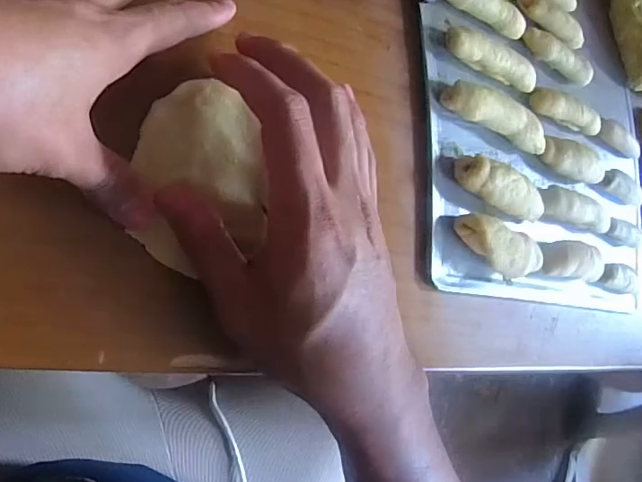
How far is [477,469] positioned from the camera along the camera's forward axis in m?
1.56

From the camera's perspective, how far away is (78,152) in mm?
188

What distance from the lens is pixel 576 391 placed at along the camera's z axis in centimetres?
187.1

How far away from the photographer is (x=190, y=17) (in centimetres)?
23.8

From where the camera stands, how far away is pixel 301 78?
0.24 m

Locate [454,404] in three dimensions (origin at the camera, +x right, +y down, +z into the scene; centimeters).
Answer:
(39.1, 42.6, 147.3)

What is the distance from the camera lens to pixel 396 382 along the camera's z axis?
0.25 metres

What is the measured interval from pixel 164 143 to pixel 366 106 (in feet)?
0.44

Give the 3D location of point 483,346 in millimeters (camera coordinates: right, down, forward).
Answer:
(120, 69, 383)

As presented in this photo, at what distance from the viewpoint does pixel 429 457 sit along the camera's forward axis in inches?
10.49

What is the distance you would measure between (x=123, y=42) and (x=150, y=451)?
0.35m

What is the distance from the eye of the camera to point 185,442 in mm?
455

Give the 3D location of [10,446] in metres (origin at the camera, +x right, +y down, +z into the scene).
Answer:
(-0.236, 0.159, 0.358)

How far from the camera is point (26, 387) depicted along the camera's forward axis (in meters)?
0.40

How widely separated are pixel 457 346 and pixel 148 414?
27.3 centimetres
